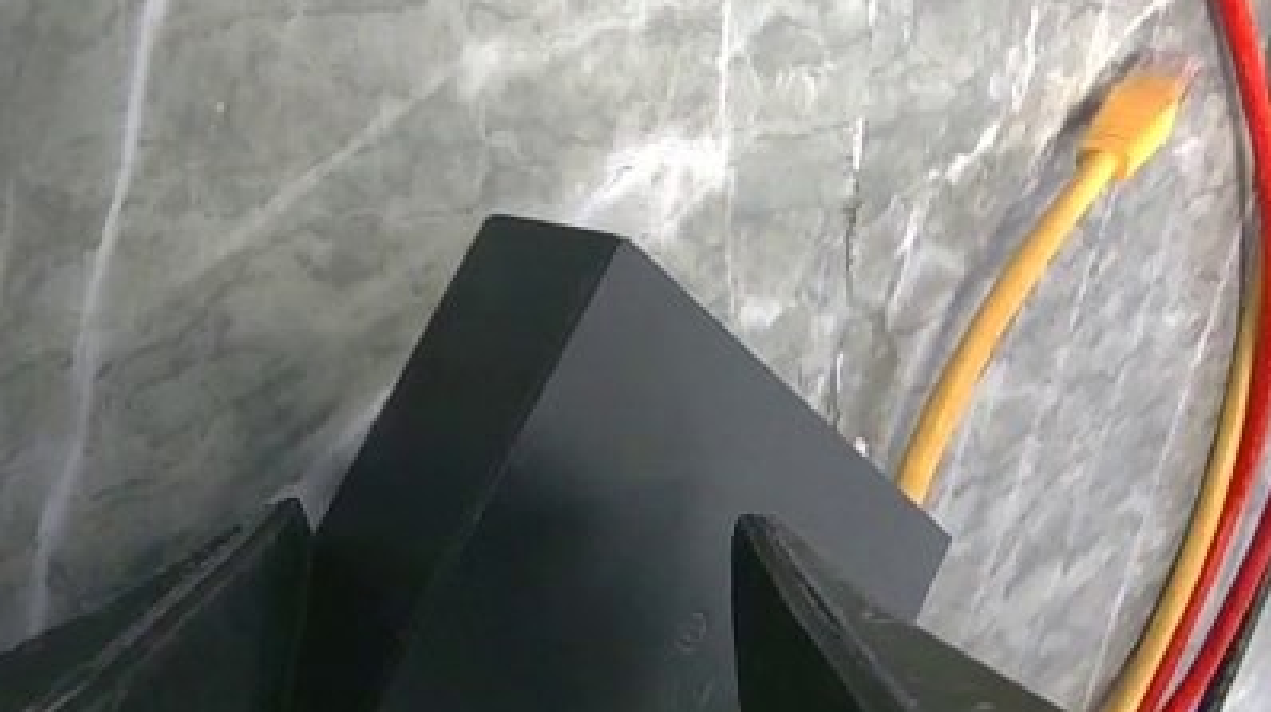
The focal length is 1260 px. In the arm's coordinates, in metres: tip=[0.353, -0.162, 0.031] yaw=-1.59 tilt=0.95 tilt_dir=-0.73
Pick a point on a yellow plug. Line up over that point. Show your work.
Yellow plug: at (1141, 110)
Spot straight below the gripper: (507, 539)
Offset right in the image ≈ 0.165 m
Offset up in the image ≈ 0.052 m
Image right, in the arm's axes = (cos(yaw), sin(yaw)) = (cos(-1.59), sin(-1.59)) = (-0.019, -1.000)
Image up, in the arm's axes = (-sin(yaw), cos(yaw)) = (1.000, -0.019)
Move = offset right × image right + offset up × image up = 0.165 × (-0.019, -1.000) + 0.052 × (1.000, -0.019) = (0.049, -0.166) m
New position = tip + move = (0.353, -0.162) + (0.049, -0.166) = (0.402, -0.328) m
Distance to move = √(0.049² + (-0.166)²) = 0.173 m
Lined up already (within 0.02 m)? 0.173 ≥ 0.02, so no
